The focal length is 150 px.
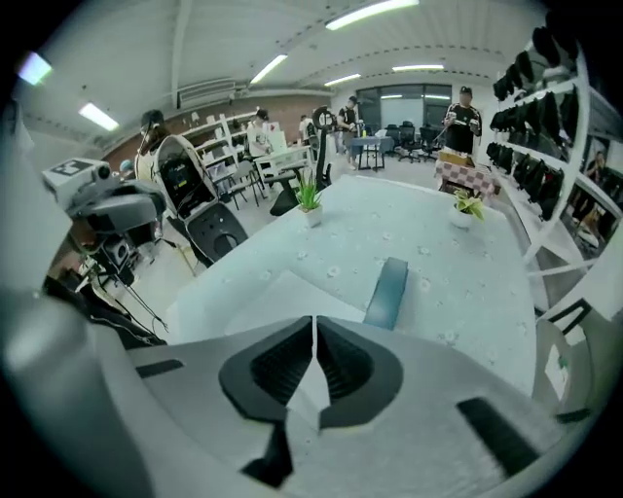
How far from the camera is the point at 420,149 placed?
3.31 meters

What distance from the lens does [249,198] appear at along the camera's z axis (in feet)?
9.62

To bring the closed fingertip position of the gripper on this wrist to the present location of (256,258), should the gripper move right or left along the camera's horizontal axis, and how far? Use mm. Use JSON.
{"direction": "left", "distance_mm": 119}

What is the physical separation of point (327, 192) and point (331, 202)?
0.09 metres

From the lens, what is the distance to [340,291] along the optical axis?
220mm

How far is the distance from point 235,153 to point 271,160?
6.657 ft

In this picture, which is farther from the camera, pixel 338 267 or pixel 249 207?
pixel 249 207

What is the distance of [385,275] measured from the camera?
0.568 ft

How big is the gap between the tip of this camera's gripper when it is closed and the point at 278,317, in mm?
119

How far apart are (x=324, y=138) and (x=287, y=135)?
4.03 m

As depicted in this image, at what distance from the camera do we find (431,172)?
2.67 meters

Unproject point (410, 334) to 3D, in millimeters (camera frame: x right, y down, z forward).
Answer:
(125, 116, 151)

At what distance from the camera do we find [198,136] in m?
2.49

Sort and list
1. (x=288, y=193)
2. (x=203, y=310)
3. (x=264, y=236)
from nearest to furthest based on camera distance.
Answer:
(x=203, y=310), (x=264, y=236), (x=288, y=193)

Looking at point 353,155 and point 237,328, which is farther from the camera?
point 353,155

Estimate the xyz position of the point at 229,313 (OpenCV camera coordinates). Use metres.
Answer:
(-0.143, 0.119, 0.216)

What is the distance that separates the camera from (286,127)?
370.1 centimetres

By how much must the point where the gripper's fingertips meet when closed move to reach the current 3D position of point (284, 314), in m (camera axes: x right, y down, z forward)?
(-0.035, 0.052, 0.097)

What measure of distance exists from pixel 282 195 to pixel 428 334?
1.54 meters

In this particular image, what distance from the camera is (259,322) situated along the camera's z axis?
7.84 inches

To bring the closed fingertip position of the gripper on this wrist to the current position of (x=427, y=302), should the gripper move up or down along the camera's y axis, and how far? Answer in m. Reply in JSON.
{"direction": "down", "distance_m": 0.033}

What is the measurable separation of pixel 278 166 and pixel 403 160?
146.45 inches

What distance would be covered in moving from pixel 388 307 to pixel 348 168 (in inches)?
153.59

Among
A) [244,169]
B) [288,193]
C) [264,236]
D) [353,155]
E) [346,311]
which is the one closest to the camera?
[346,311]

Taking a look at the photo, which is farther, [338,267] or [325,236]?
[325,236]

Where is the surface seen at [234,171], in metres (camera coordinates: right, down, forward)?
(-1.932, -1.775, 3.117)

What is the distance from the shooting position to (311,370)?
5.62 inches
